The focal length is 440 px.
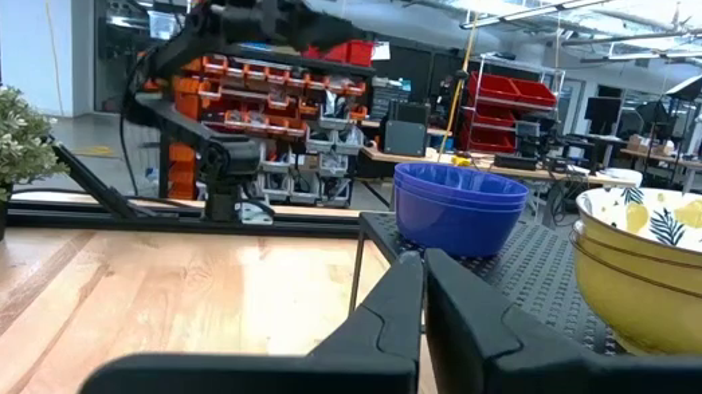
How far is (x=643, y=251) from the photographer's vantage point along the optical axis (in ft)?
0.66

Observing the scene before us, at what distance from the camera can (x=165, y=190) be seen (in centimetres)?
263.4

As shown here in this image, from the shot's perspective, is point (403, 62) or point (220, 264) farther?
point (403, 62)

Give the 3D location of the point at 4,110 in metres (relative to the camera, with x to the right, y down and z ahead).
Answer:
(-0.404, -0.101, 0.526)

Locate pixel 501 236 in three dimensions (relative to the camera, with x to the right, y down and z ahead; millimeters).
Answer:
(124, 33, 351)

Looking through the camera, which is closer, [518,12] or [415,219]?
[415,219]

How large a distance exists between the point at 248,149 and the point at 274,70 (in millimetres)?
1726

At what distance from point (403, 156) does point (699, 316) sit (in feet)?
7.65

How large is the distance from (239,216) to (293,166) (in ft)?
5.75

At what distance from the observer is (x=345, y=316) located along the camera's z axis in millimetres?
505

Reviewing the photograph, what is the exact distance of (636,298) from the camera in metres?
0.21

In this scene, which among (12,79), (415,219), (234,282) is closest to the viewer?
(415,219)

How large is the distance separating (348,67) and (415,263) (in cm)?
234.8

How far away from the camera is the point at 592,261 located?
0.22 meters

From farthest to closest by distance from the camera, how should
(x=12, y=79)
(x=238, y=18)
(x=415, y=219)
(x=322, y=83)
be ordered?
1. (x=12, y=79)
2. (x=322, y=83)
3. (x=238, y=18)
4. (x=415, y=219)

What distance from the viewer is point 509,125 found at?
3749mm

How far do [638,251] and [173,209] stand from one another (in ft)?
2.30

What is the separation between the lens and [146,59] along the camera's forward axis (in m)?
0.79

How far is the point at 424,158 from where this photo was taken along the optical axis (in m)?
2.58

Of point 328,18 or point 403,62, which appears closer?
point 328,18

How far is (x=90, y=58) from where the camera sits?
468.9cm

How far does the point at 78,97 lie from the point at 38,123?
493.6 centimetres

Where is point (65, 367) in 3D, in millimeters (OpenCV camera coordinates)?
(-236, 142, 372)
